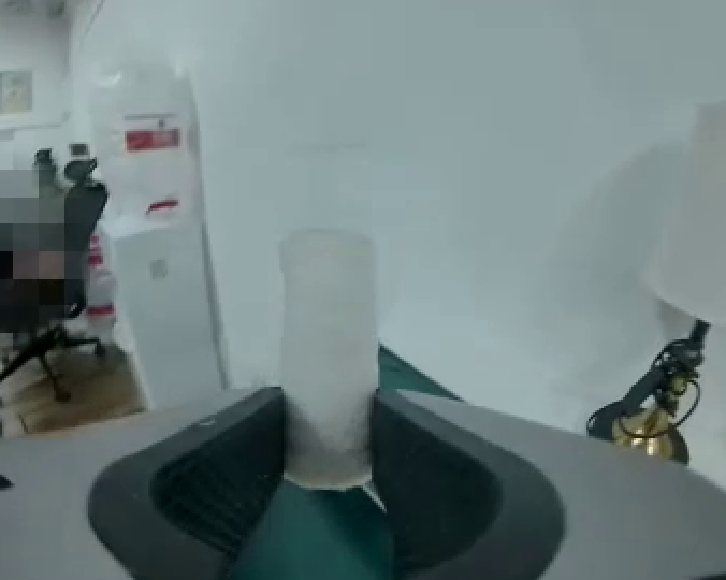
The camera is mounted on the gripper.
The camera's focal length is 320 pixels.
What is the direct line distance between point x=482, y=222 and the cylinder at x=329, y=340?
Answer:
approx. 412 mm
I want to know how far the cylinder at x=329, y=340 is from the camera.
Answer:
approx. 109 mm
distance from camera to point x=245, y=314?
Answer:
approx. 985 mm
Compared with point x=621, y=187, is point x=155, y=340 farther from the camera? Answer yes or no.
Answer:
yes
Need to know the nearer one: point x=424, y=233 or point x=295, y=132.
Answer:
point x=424, y=233
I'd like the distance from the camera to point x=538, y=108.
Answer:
approx. 355 mm
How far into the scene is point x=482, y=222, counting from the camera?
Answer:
approx. 458 mm
